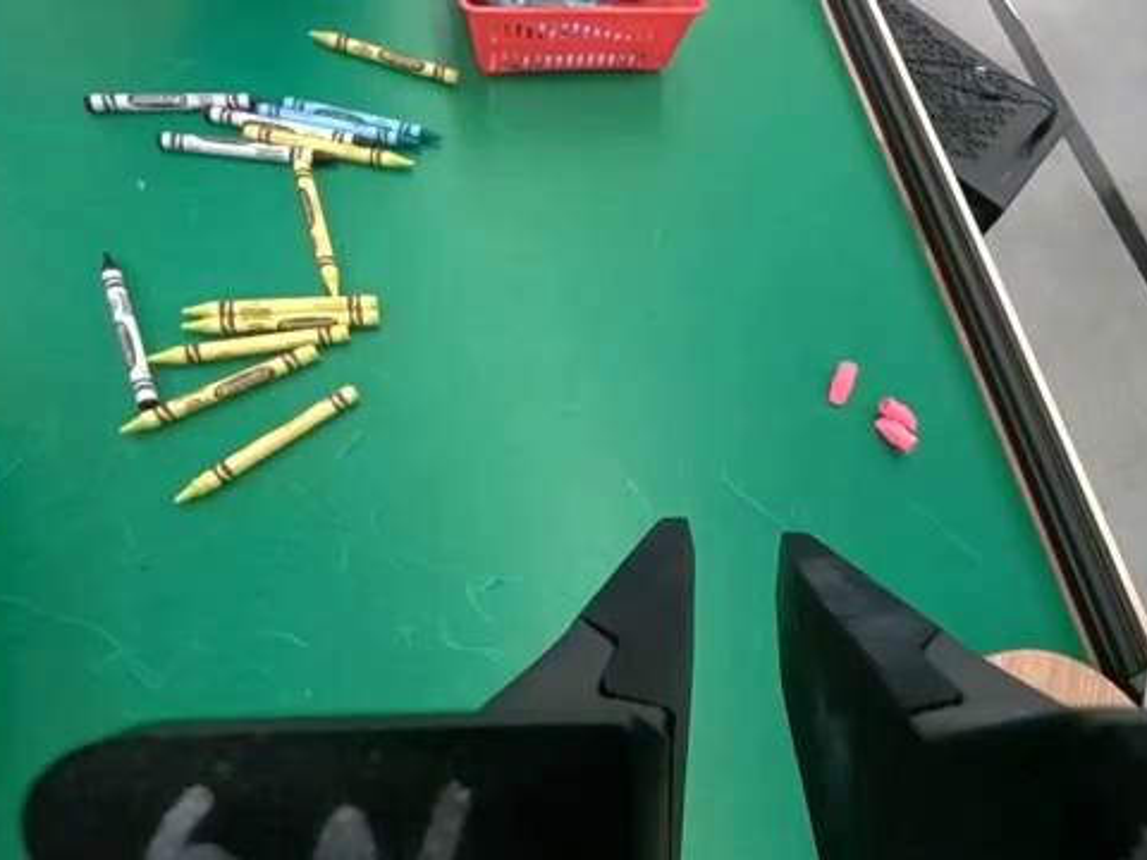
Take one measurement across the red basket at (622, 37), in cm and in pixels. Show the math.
Real span ≈ 13.3 cm
Edges: (471, 37), (682, 37)
Span in the image = 682 − 471 = 211 px
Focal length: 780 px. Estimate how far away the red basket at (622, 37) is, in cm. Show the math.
Depth = focal length × real span / span in the image = 780 × 13.3 / 211 = 49.2 cm
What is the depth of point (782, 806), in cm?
34.8
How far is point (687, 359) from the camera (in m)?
0.438
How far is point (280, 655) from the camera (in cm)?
33.1
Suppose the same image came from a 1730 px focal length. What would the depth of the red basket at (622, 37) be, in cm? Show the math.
Depth = focal length × real span / span in the image = 1730 × 13.3 / 211 = 109.0 cm
